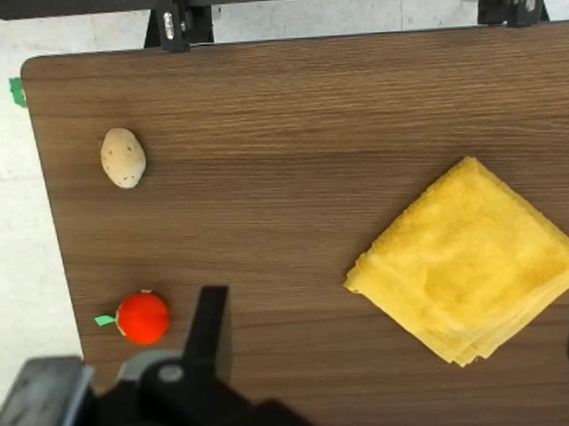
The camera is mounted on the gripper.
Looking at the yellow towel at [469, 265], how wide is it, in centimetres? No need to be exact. Approx. 17 cm.
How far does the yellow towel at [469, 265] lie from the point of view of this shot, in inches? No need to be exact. Approx. 24 in.
